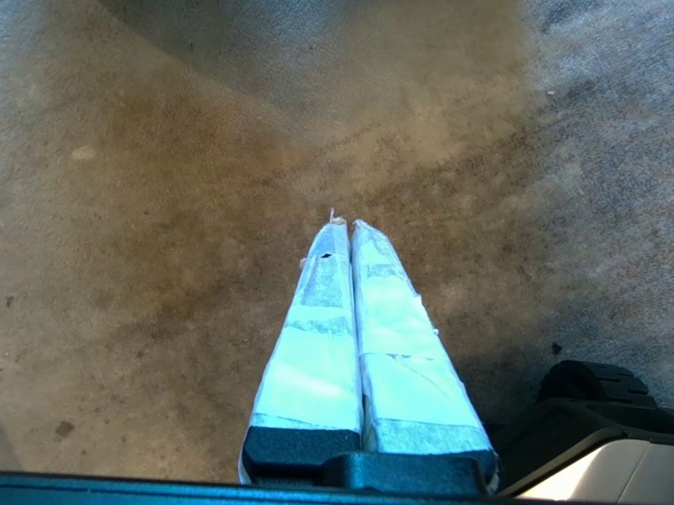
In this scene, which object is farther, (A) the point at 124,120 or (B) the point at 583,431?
(A) the point at 124,120

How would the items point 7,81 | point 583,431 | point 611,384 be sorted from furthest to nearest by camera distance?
1. point 7,81
2. point 611,384
3. point 583,431

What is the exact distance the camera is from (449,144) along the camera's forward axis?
0.56m

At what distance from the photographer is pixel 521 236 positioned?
575mm

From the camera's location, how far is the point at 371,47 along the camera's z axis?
1.800 feet

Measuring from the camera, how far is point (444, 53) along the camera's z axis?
556mm

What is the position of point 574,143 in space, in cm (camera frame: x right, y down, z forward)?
(28.9, -13.3, 57.4)

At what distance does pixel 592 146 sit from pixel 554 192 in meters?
0.07

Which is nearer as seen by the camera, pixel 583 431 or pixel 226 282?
pixel 583 431

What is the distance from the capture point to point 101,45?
20.66 inches

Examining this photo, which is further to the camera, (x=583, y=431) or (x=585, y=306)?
(x=585, y=306)

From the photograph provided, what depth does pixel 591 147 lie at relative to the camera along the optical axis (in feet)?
1.89

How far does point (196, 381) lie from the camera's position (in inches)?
21.83

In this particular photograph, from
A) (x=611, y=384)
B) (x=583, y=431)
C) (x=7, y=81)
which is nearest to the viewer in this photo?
(x=583, y=431)

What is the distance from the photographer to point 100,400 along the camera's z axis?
0.55 metres

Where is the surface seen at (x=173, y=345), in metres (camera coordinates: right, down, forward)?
(-0.204, 0.116, 0.550)

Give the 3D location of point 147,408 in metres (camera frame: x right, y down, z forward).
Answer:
(-0.239, 0.197, 0.552)

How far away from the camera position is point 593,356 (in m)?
0.59

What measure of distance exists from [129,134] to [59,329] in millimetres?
257

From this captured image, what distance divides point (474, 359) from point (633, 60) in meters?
0.41

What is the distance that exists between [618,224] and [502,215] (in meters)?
0.15

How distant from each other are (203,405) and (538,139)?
52.9 cm

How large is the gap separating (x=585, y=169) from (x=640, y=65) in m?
0.14
